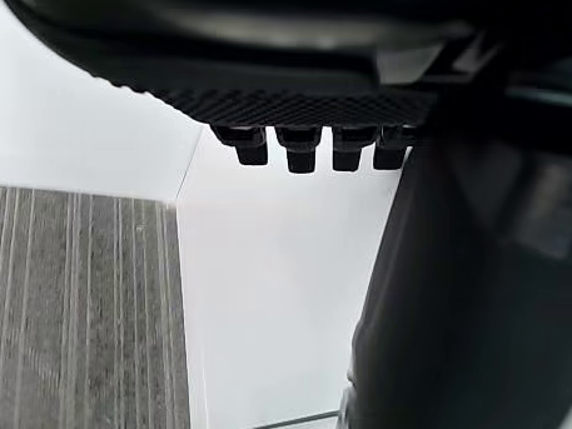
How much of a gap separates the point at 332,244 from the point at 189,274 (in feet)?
1.467

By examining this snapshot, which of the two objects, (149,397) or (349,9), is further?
(149,397)

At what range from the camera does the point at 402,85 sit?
4.4cm

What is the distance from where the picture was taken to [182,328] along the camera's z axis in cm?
66.9

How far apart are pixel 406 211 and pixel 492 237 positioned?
0.013 m

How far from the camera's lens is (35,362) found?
1.831 ft

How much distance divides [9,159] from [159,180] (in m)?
0.213

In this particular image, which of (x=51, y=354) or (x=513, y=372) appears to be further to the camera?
(x=51, y=354)

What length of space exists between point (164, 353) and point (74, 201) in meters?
0.323

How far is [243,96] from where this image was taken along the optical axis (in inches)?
2.04

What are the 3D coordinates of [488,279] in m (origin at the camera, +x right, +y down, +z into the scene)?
(0.023, 0.007, 0.040)

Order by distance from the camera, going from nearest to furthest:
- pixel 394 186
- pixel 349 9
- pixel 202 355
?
pixel 349 9, pixel 394 186, pixel 202 355

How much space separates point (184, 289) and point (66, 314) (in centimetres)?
18.0

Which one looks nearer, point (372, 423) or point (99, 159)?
point (372, 423)

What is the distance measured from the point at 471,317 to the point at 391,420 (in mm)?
23

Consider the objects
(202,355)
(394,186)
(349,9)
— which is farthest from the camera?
(202,355)

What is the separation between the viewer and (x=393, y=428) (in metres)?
0.053

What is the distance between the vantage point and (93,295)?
64.0cm

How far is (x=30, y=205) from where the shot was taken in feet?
2.222

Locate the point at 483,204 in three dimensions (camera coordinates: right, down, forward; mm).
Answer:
(22, -1, 40)

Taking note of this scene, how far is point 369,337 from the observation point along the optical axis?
0.056 metres

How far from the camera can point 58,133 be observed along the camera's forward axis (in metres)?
0.576

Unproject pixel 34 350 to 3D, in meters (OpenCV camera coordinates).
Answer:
(-0.370, 0.202, 0.564)
